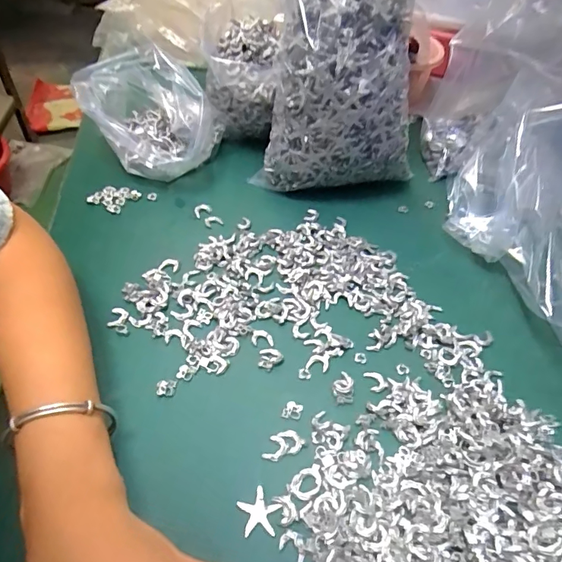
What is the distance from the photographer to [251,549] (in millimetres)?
280

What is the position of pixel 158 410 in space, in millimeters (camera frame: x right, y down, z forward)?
(-92, 97, 339)

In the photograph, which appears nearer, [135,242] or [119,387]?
[119,387]

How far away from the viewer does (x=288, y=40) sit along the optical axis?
1.481 ft

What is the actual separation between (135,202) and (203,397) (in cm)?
25.0

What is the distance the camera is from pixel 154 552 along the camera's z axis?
0.235 m

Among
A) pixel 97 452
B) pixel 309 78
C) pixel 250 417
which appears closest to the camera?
pixel 97 452

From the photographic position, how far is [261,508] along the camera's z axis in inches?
11.58

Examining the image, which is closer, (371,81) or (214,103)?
(371,81)

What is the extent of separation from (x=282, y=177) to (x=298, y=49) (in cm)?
13.0

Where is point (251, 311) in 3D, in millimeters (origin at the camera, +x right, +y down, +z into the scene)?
(-26, 27, 404)

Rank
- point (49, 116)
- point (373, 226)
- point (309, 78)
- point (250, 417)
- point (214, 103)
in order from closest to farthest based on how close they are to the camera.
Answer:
point (250, 417)
point (309, 78)
point (373, 226)
point (214, 103)
point (49, 116)

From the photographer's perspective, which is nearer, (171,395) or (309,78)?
(171,395)

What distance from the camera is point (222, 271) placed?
0.436m

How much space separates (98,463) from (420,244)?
36.6 cm

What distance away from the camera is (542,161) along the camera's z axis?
20.91 inches

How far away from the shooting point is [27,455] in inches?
9.97

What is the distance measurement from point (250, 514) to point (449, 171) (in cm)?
47.0

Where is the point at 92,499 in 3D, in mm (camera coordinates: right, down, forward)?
(-101, 117, 243)

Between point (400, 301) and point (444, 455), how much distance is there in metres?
0.147

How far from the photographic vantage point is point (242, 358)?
37.5 cm

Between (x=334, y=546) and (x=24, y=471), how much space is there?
18.8 centimetres

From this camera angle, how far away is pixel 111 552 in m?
0.223
